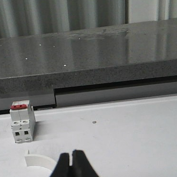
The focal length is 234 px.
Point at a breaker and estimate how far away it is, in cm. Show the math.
Position in the image: (22, 121)
Endpoints: (21, 100), (24, 142)
Apparent size = sqrt((24 - 21)**2 + (142 - 100)**2) = 42 px
Real size ~ 8.4 cm
Distance from the camera = focal length * real size / apparent size = 234 * 8.4 / 42 = 46.8 cm
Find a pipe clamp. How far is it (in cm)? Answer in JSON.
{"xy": [39, 161], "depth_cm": 39.7}
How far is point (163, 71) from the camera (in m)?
0.548
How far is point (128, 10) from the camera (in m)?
1.069
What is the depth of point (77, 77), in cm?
54.7
